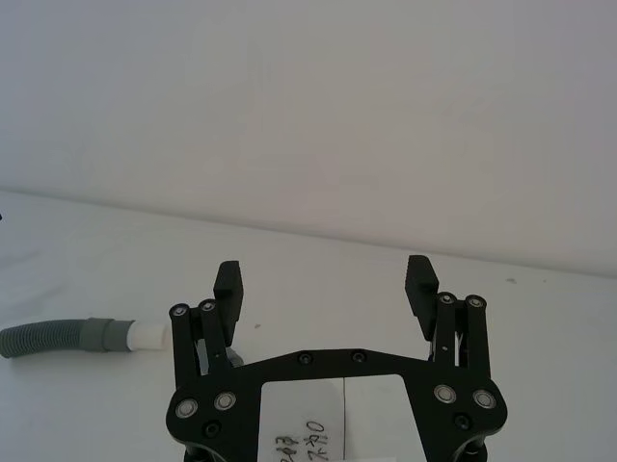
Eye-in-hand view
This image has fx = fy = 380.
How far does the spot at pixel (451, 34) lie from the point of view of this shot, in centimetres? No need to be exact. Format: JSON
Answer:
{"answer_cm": 35}
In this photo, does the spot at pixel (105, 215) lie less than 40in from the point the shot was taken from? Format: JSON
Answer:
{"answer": true}
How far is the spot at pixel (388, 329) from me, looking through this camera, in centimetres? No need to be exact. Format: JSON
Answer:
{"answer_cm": 33}
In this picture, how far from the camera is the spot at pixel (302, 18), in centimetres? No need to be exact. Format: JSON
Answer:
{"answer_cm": 36}
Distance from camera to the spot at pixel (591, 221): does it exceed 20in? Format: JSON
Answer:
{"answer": false}
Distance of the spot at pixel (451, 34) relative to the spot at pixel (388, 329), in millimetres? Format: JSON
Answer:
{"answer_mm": 277}
